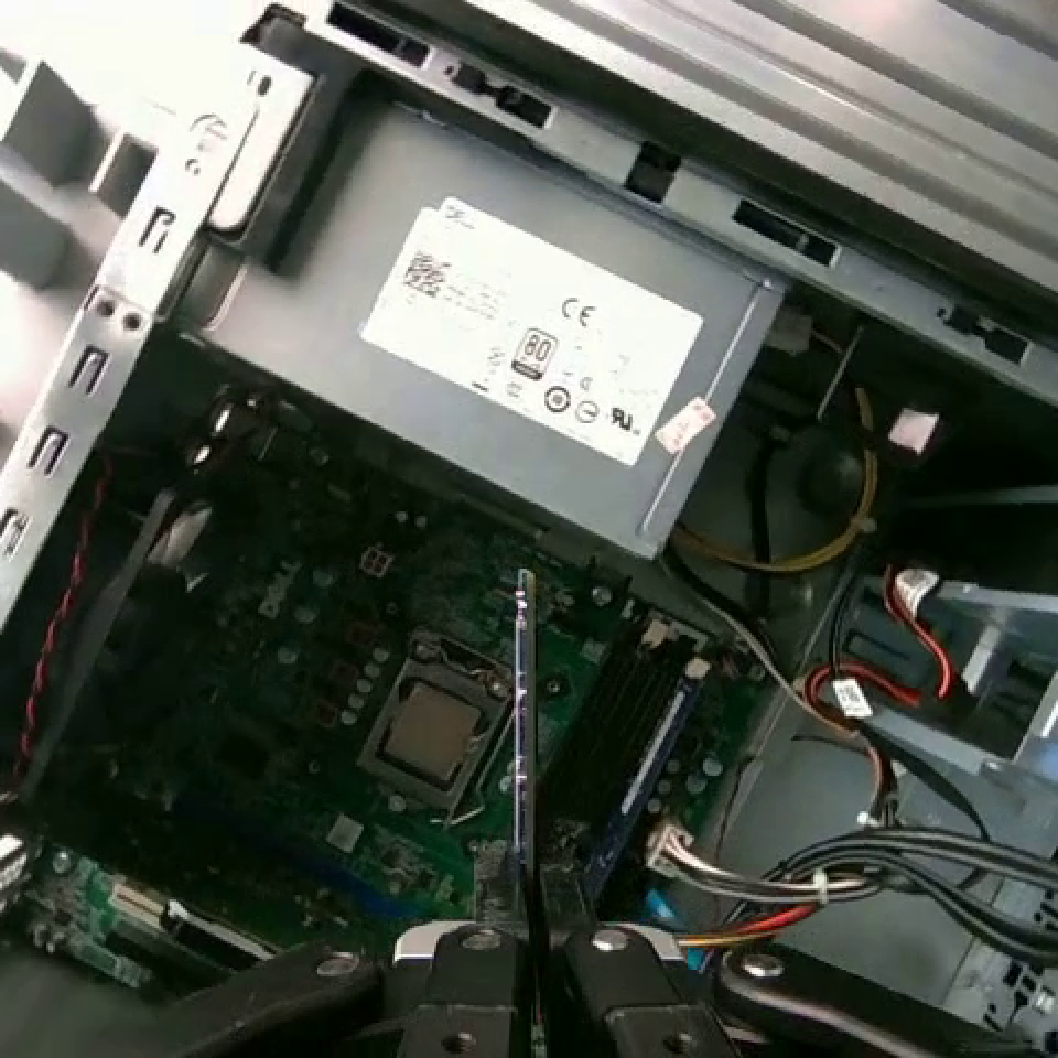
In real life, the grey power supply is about 119 mm long.
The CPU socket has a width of 46 mm.
